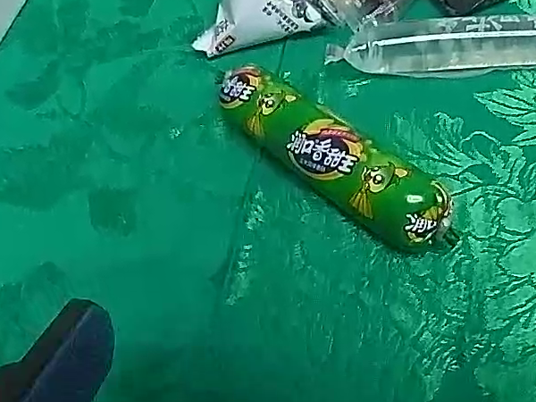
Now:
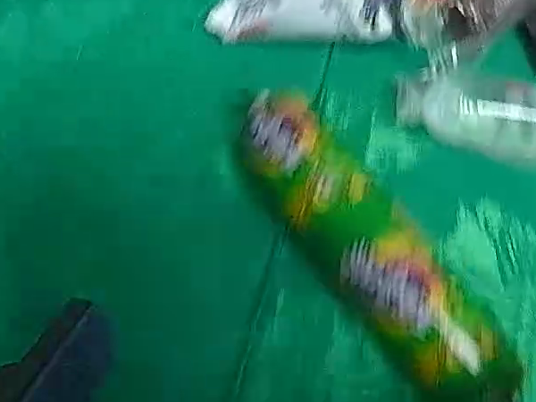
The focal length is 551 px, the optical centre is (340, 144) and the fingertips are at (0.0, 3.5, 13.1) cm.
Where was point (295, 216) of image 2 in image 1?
[257, 133]
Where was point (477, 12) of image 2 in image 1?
out of view
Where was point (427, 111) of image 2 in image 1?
[348, 54]
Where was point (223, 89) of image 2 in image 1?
[209, 82]
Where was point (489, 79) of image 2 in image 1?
[399, 25]
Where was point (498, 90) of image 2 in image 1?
[408, 30]
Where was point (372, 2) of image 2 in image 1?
[299, 1]
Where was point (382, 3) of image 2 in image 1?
[307, 0]
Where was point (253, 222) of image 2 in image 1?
[238, 156]
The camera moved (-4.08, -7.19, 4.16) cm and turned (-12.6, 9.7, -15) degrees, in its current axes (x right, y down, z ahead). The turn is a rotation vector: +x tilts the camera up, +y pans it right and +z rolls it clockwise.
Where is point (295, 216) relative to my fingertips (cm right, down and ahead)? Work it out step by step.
In image 1: (257, 133)
Lens distortion: small
Without the rotation = (257, 133) rotated by (12.6, -9.7, 15) degrees = (177, -29)
Shift in y = -29 - 216 = -245 px
Pixels from centre = -29 - 144 = -173 px
Depth = (focal length × move down - pixels from centre × move ahead) / shift = (551 × (-7.19) - (-173) × 4.16) / (-245) = (-3961.69 - (-719.68)) / (-245) = -3242.01 / (-245) = 13.2 cm
Right of the camera = (x - centre x) × depth / focal length = (295 - 340) × 13.2 / 551 = -1.1 cm
Down from the camera = (y - centre y) × depth / focal length = (216 - 144) × 13.2 / 551 = 1.7 cm
From the fingertips = (right, down, depth) - fingertips = (-1.1, 1.7, 13.2) - (0.0, 3.5, 13.1) = (-1.1, -1.8, 0.1) cm
Between the fingers? maybe
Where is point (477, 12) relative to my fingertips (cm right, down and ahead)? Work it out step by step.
In image 1: out of view, so can't triangulate
Depth by eye ≈ 17.0 cm
Right of the camera ≈ 4.4 cm
Down from the camera ≈ -4.3 cm
From the fingertips = (right, down, depth) - fingertips = (4.4, -4.3, 17.0) - (0.0, 3.5, 13.1) = (4.4, -7.8, 3.9) cm
Between the fingers? no
